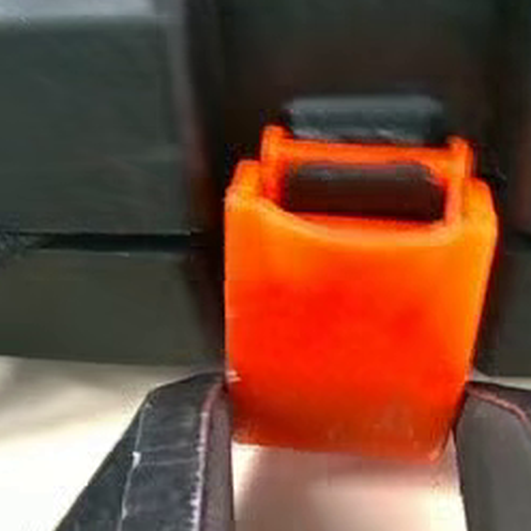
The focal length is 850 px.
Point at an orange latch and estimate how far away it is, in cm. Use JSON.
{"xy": [358, 243], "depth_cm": 8.3}
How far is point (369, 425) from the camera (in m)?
0.099
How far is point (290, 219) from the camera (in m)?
0.084
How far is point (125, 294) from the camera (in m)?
0.107
